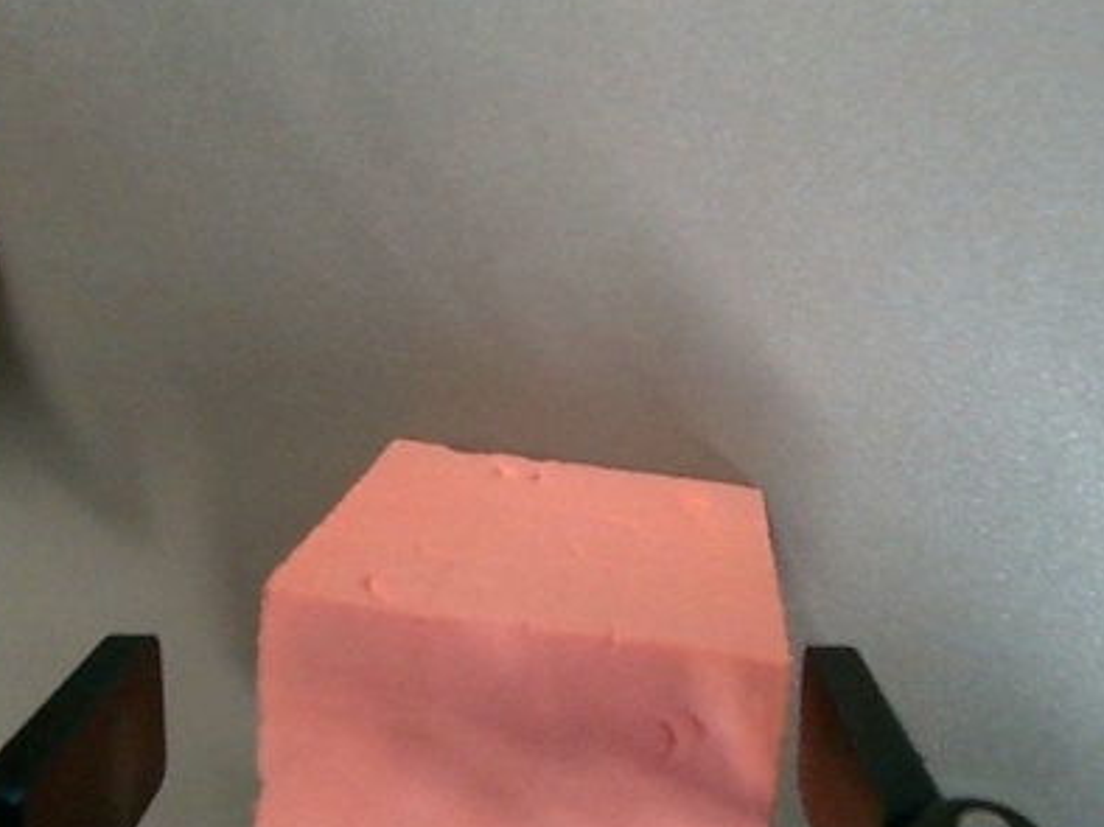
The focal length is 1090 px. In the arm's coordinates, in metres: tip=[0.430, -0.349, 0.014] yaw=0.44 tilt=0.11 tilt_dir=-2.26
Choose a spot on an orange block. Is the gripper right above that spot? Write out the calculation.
Orange block: pixel (519, 699)
Going straight down, the gripper lands at: (484, 700)
Offset right in the picture ≈ 0.011 m
Offset up in the picture ≈ 0.020 m
Picture right, in the arm's axes = (cos(yaw), sin(yaw)) = (cos(0.44), sin(0.44)) = (0.905, 0.426)
Picture up, in the arm's axes = (-sin(yaw), cos(yaw)) = (-0.426, 0.905)
Move = offset right · picture right + offset up · picture up = 0.011 · (0.905, 0.426) + 0.020 · (-0.426, 0.905) = (0.001, 0.023) m
New position = tip + move = (0.430, -0.349) + (0.001, 0.023) = (0.431, -0.326) m
Length of the move = √(0.001² + 0.023²) = 0.023 m
Lined up (within 0.02 m)? 0.023 ≥ 0.02, so no
